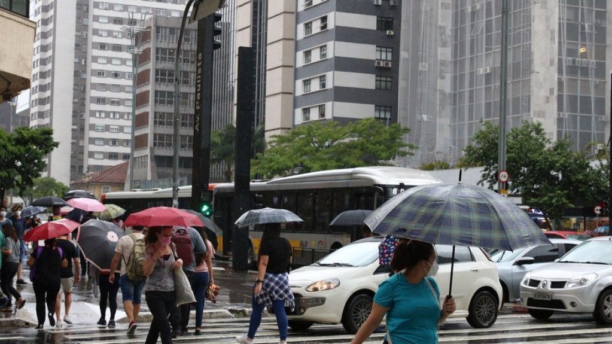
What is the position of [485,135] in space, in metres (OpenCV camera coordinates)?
(8.96, -1.82, 48.84)

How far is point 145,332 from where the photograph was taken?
15867 mm

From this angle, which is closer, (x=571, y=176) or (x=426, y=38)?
(x=571, y=176)

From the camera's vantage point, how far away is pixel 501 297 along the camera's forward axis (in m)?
17.2

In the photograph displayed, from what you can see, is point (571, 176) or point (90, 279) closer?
point (90, 279)

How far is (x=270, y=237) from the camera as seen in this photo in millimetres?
13055

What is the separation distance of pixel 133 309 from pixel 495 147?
35.7 meters

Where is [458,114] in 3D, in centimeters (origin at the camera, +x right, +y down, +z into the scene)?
(988, -372, 6334)

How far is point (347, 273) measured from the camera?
15555 millimetres

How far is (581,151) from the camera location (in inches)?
2085

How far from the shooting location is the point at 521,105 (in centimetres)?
5809

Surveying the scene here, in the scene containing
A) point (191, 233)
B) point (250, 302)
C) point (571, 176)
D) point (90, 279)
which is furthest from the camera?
point (571, 176)

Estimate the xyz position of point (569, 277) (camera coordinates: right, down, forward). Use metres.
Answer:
(4.86, 1.94, 18.03)

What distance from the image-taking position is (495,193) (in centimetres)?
753

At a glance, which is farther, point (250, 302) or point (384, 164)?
point (384, 164)

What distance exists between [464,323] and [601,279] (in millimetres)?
2672

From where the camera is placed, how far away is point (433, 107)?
66.1 meters

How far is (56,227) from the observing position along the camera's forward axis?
15.7 metres

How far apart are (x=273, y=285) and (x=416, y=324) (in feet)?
21.5

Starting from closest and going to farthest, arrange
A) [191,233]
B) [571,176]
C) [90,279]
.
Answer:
[191,233] < [90,279] < [571,176]

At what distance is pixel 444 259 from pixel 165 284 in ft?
21.7

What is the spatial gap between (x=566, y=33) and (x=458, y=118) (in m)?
9.21

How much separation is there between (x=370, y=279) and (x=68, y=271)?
201 inches
